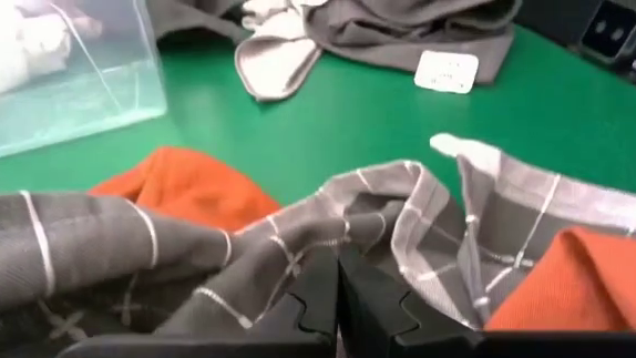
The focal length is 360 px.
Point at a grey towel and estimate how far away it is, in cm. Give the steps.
Position in the image: (379, 32)
Edges: (316, 41), (511, 41)
Size in the image = 511 − 316 = 195 px
True size ≈ 19.6 cm
Distance = focal length × true size / size in the image = 360 × 19.6 / 195 = 36.2 cm
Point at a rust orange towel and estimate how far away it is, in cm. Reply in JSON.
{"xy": [182, 183], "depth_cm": 23.4}
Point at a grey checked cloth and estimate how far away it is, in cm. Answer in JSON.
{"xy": [71, 266], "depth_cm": 10.7}
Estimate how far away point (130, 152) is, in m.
0.308
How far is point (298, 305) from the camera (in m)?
0.068
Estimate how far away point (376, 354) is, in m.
0.065
